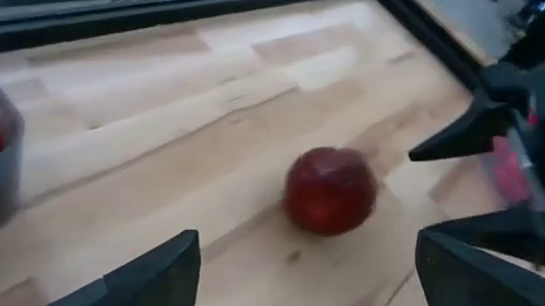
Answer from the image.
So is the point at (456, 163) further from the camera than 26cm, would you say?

Yes

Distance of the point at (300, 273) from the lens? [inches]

12.2in

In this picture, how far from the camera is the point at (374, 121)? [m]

0.475m

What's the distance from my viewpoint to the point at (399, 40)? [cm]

63.7cm

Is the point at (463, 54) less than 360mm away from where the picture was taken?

No

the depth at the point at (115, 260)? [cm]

25.9cm

